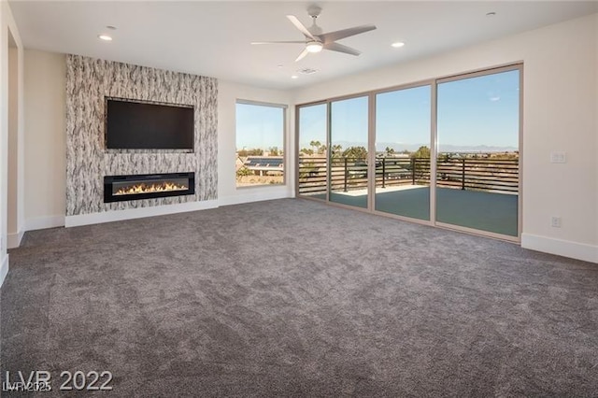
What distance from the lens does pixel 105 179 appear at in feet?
19.8

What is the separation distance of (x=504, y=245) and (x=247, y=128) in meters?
5.69

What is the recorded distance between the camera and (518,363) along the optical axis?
1.98m

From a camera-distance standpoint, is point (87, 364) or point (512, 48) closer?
point (87, 364)

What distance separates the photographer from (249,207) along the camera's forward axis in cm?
738

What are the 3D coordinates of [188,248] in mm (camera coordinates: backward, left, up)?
(-4340, 1346, -608)

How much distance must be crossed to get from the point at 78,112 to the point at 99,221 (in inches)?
70.7

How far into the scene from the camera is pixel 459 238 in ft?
16.1

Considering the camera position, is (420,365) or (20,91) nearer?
(420,365)

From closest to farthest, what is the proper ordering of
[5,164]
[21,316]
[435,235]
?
[21,316] < [5,164] < [435,235]

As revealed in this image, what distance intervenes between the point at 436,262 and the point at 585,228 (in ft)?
5.80

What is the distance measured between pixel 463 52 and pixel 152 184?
18.4ft

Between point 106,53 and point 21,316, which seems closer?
point 21,316

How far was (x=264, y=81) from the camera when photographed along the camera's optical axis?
295 inches

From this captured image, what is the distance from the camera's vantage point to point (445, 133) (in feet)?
18.1

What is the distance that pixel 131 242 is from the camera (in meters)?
4.65

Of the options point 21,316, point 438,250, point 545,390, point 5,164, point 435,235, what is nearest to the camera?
point 545,390

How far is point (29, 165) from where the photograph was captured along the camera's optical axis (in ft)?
17.8

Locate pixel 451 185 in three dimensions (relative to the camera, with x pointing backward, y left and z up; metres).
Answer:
(-5.49, -2.35, 0.21)

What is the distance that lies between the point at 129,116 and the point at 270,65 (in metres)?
2.60

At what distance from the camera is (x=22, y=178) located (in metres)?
5.17

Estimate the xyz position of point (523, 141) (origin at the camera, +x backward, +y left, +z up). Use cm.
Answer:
(-451, -284, 73)

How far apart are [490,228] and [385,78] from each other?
3.09 metres
